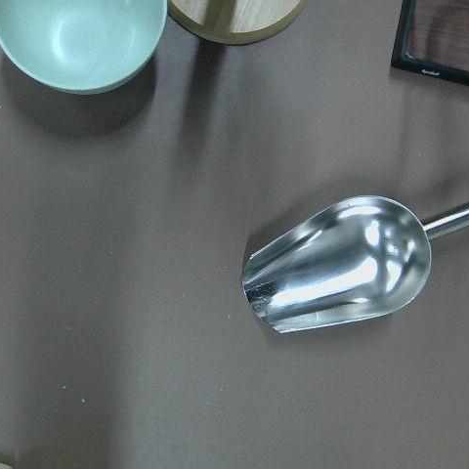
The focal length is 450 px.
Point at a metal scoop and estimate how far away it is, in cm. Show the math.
Position in the image: (338, 264)
Edge pixels: (359, 196), (384, 315)
Apparent size = sqrt((384 - 359)^2 + (315 - 196)^2) = 122 px
Actual size ≈ 9.7 cm
Depth = focal length * actual size / apparent size = 450 * 9.7 / 122 = 35.8 cm
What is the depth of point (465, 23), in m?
0.404
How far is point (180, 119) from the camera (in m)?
0.398
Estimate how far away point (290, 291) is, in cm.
37.4
